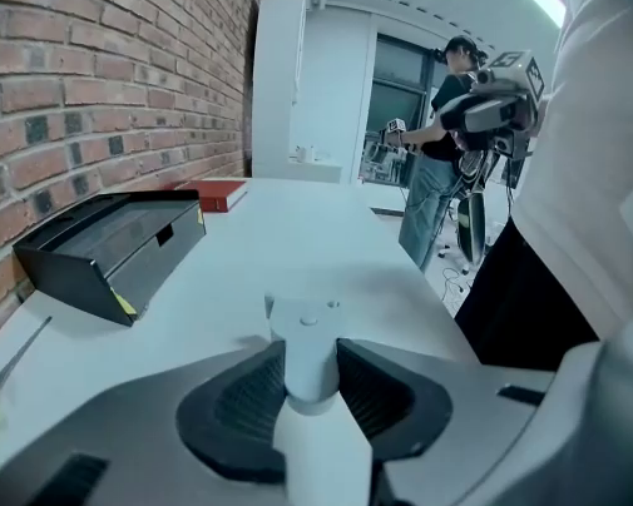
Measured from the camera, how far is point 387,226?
2.40 metres

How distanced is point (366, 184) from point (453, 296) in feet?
5.99

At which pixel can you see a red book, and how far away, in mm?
[218, 192], 409 mm

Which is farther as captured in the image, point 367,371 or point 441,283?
point 441,283

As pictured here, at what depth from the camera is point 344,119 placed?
2.01 metres

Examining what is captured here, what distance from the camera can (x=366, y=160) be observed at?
2.51 meters

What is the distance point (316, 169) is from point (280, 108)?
454mm

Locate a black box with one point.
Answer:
(109, 252)

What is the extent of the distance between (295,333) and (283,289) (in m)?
0.10

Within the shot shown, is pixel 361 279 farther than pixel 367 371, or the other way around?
pixel 361 279

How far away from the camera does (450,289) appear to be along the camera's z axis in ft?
4.63

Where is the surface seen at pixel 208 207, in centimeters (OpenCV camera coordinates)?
(-24.2, -10.2, 38.1)

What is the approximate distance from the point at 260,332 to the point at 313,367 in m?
0.08

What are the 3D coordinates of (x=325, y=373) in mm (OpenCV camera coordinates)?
(6, 73, 104)

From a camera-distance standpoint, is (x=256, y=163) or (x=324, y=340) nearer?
(x=324, y=340)

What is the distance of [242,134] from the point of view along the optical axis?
104.6 centimetres

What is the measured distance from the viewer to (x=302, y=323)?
12.5 cm

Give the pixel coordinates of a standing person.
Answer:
(435,160)

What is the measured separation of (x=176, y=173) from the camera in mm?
496

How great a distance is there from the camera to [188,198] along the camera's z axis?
0.855 feet

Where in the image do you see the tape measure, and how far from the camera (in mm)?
(308,325), 124 mm
